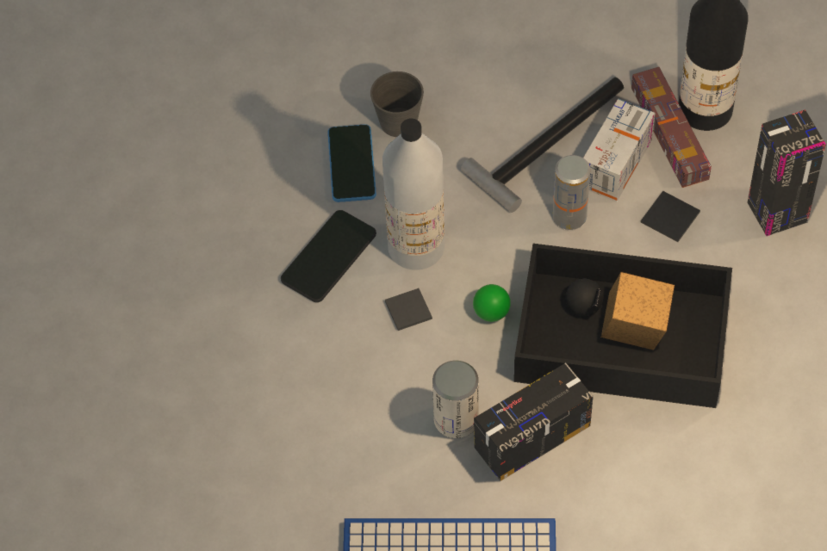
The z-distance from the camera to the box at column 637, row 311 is 3.12 m.
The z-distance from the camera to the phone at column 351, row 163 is 3.40 m.
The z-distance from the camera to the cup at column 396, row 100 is 3.45 m.
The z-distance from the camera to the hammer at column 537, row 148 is 3.38 m.
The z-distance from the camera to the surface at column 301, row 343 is 3.23 m.
